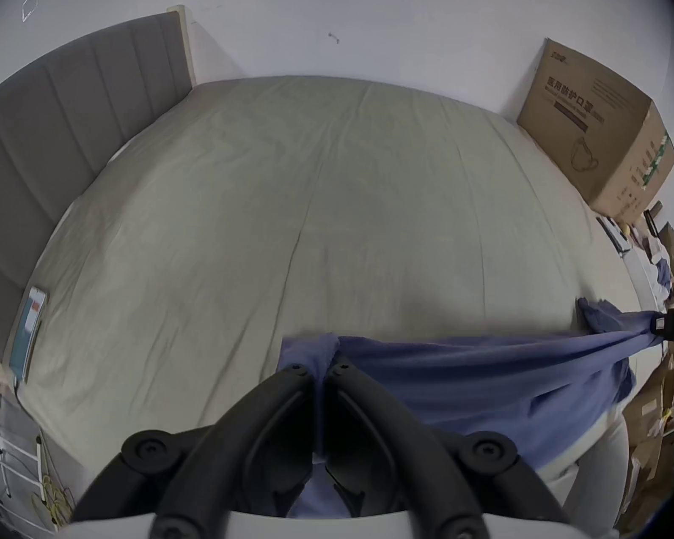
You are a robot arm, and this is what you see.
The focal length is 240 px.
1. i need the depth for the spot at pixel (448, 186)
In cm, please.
39.1 centimetres from the camera.
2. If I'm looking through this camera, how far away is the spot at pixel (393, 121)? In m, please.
0.520 metres, roughly.
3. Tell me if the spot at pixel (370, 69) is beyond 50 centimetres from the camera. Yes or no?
Yes.
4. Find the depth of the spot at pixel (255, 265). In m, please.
The camera is 0.268 metres from the spot at pixel (255, 265).
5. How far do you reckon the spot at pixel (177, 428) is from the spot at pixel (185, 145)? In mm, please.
I get 513 millimetres.
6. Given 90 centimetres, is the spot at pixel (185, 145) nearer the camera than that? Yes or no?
Yes.
